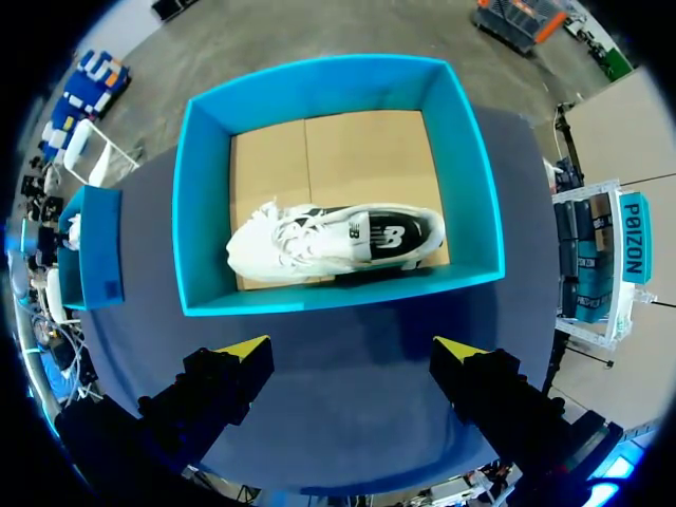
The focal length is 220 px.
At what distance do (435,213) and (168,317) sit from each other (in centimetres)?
52.2

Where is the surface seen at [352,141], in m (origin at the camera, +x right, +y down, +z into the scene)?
(-0.001, -0.197, 0.332)

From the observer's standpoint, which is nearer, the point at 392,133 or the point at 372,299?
the point at 372,299

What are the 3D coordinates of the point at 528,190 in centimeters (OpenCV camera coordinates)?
(37.1, -14.6, 34.4)

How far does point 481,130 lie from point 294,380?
60.3cm

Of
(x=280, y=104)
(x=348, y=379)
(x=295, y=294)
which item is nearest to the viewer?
(x=295, y=294)

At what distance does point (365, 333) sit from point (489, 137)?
1.474ft

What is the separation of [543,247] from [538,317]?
153mm

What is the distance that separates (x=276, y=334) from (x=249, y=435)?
302mm

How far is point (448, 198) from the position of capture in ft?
1.030

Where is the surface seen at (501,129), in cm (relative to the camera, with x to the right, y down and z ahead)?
(32.2, -28.3, 34.1)

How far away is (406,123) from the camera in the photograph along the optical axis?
1.087 feet

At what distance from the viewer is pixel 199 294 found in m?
0.229

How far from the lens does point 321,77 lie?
9.01 inches

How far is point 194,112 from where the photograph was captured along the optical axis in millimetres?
204

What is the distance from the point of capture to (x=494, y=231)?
0.210 m

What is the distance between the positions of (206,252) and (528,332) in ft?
2.011

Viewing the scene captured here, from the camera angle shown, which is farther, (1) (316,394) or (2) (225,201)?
(1) (316,394)

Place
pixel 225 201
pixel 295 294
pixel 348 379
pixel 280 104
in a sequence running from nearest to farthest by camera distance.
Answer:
pixel 295 294, pixel 280 104, pixel 225 201, pixel 348 379

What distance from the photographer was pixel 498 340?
34.9 cm

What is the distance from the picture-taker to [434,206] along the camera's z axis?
1.111 feet

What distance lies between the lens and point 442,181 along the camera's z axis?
0.323 meters

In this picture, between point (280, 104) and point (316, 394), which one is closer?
point (280, 104)
